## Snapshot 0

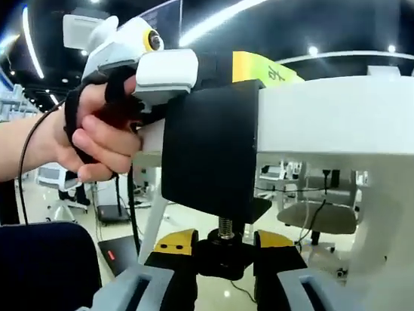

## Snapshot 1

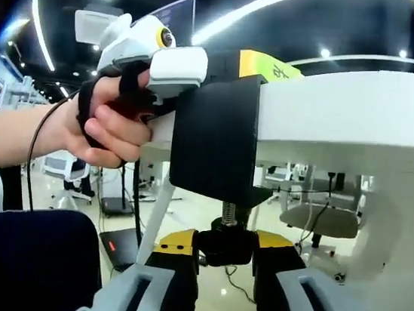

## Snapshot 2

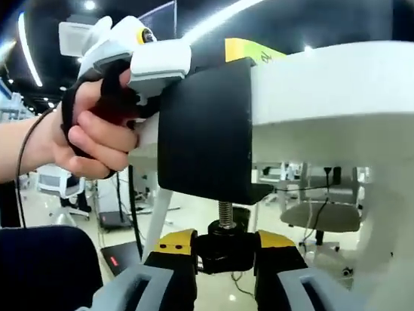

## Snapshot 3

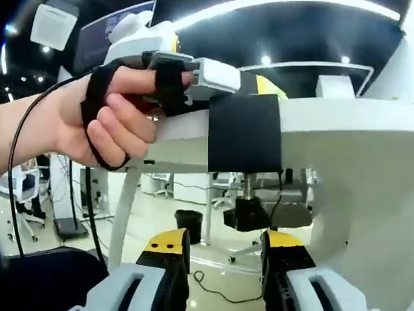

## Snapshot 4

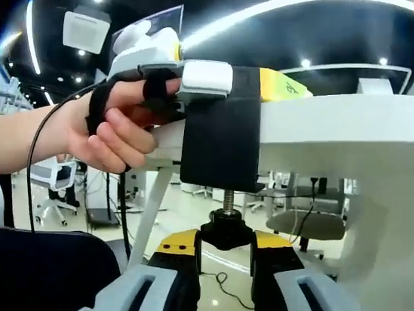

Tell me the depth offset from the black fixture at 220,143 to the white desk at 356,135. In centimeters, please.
-4.3 centimetres
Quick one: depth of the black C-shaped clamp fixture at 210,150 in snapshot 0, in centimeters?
6.2 centimetres
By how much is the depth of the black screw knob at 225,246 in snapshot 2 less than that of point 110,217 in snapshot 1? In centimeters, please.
127.1 centimetres
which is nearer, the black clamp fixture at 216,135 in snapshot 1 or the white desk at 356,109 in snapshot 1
the white desk
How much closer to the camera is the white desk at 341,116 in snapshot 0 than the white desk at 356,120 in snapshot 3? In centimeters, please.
3.9 centimetres
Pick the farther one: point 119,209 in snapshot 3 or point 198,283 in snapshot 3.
point 198,283 in snapshot 3
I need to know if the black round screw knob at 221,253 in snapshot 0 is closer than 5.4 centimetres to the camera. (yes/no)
no
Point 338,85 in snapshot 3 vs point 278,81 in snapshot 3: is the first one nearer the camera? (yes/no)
yes
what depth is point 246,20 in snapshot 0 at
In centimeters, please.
190.7 centimetres
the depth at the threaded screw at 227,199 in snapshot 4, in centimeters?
11.0 centimetres
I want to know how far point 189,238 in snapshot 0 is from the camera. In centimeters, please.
9.0 centimetres
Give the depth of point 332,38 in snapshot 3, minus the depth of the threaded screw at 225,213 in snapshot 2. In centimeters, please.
145.9 centimetres
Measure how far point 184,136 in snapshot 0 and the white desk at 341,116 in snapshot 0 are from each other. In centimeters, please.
6.2 centimetres
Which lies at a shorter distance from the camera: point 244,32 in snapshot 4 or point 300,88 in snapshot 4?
point 300,88 in snapshot 4
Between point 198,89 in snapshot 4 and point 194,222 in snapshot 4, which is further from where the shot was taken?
point 194,222 in snapshot 4
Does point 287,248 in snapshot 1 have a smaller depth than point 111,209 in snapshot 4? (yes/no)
yes
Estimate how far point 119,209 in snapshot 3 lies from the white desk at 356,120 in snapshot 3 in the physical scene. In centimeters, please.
70.1 centimetres
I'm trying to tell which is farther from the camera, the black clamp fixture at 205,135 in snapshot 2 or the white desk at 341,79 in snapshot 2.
the black clamp fixture
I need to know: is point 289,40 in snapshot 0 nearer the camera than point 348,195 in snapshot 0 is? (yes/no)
no
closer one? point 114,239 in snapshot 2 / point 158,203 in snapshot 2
point 158,203 in snapshot 2
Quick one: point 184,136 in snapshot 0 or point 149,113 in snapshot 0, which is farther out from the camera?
point 149,113 in snapshot 0
